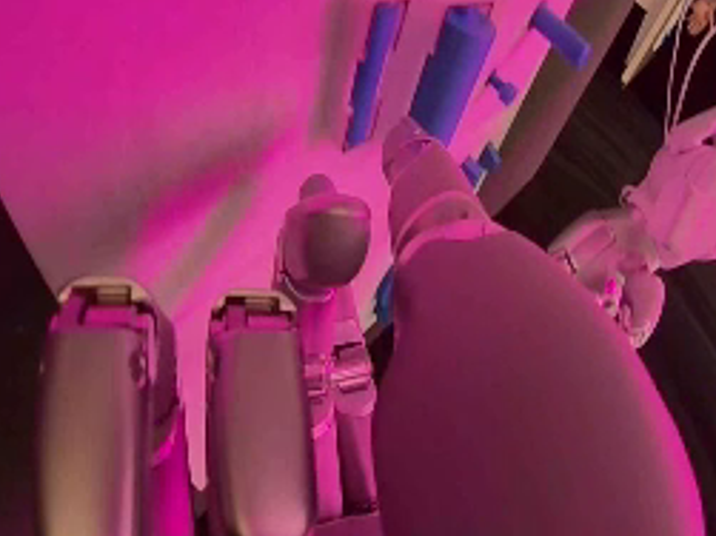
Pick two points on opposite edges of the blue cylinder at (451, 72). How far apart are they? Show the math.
Physical size ≈ 2.1 cm
Edges: (425, 62), (473, 81)
Size in pixels = √((473 - 425)² + (81 - 62)²) = 52 px
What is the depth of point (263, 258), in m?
0.175
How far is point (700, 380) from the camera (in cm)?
118.3
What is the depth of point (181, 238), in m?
0.123
